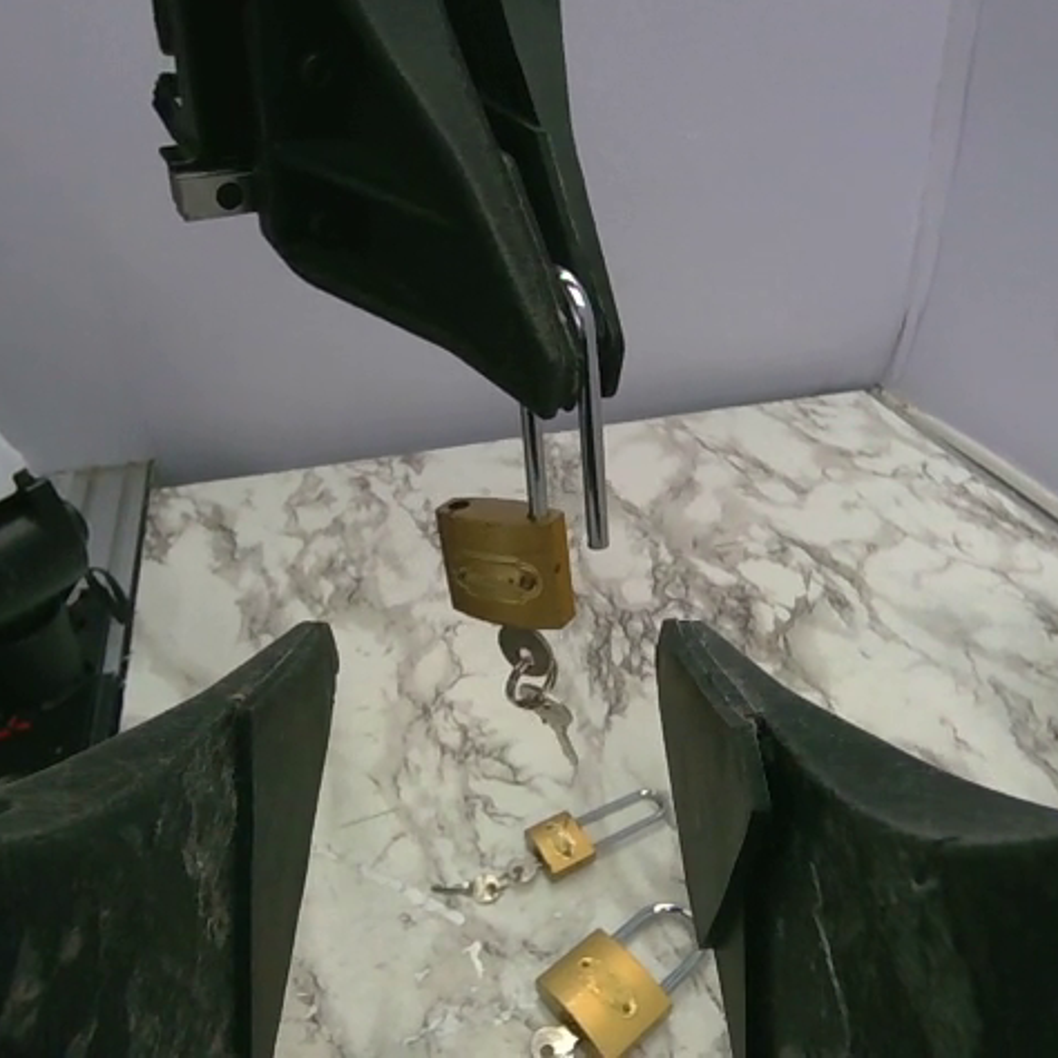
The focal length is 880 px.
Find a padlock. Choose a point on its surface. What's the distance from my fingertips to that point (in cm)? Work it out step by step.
Where the fingertips would meet: pixel (497, 634), depth ≈ 14.9 cm
Padlock: pixel (594, 989), depth ≈ 38.4 cm
Ahead = object depth − fingertip depth = 38.4 − 14.9 = 23.5 cm
Right of the fingertips ≈ 3.2 cm
Down from the fingertips ≈ 18.6 cm
Straight-line distance = √(ahead² + right² + down²) = √(23.5² + 3.2² + 18.6²) = 30.1 cm
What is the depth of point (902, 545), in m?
0.687
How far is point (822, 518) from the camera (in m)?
0.717
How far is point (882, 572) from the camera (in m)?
0.659
